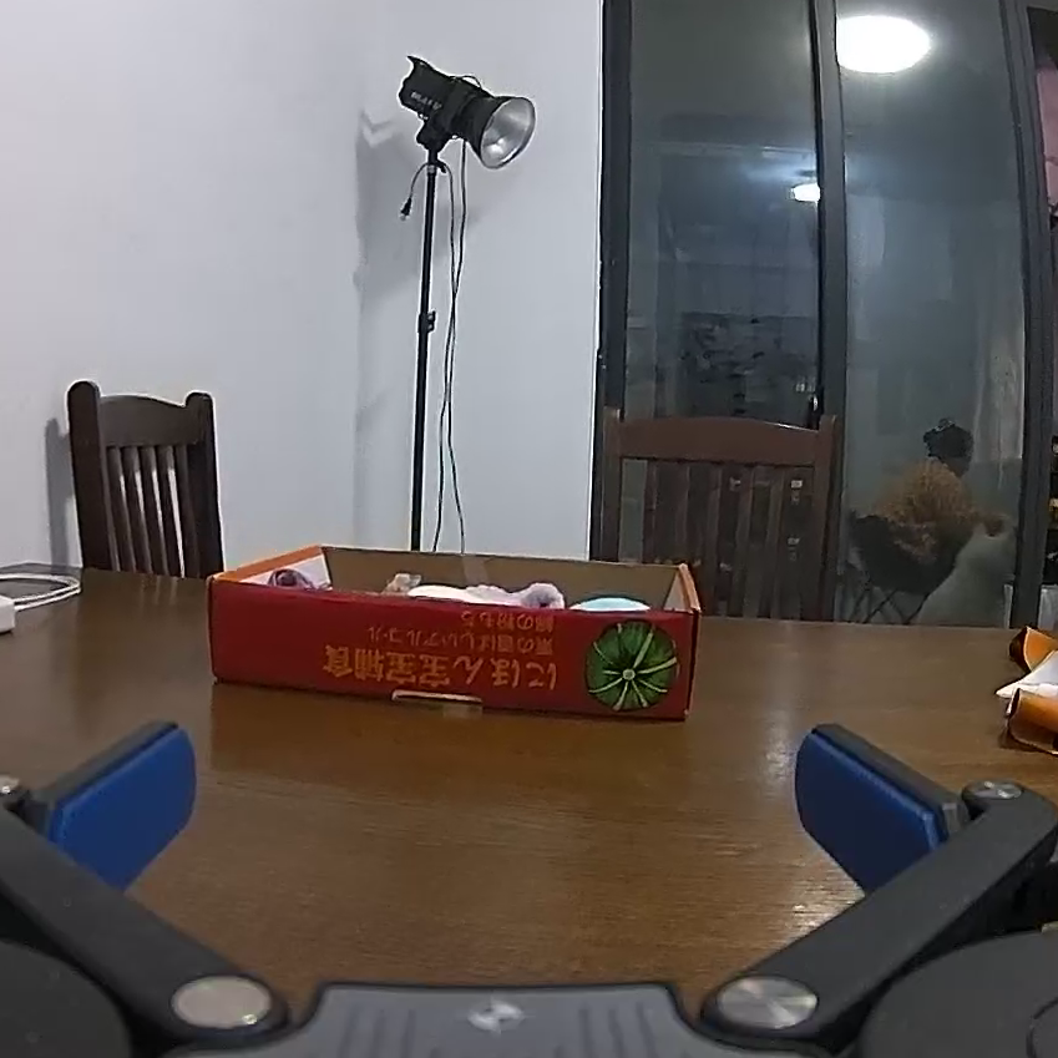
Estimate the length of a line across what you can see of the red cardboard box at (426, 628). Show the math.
Actual size ≈ 32.4 cm
Edges: (208, 617), (694, 643)
Size in pixels = √((694 − 208)² + (643 − 617)²) = 487 px
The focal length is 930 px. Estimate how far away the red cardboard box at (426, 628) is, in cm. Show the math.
Depth = focal length × actual size / size in pixels = 930 × 32.4 / 487 = 61.9 cm
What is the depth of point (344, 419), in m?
2.264
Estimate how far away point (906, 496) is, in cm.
224.3
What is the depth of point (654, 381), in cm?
233.6
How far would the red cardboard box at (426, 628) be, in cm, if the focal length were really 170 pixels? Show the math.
Depth = focal length × actual size / size in pixels = 170 × 32.4 / 487 = 11.3 cm
